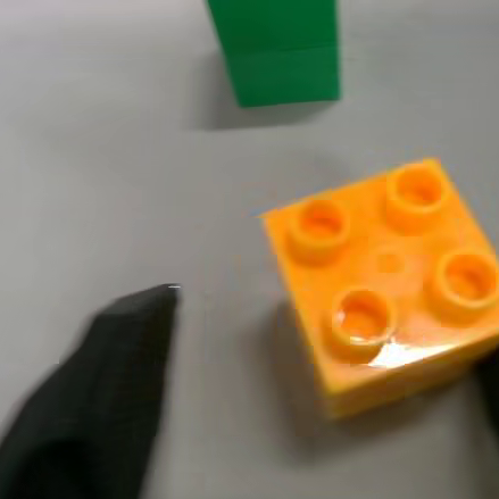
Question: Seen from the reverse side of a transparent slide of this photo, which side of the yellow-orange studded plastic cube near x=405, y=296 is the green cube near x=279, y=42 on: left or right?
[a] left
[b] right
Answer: b

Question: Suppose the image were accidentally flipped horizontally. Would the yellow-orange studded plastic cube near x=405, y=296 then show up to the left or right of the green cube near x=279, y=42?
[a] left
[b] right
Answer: a

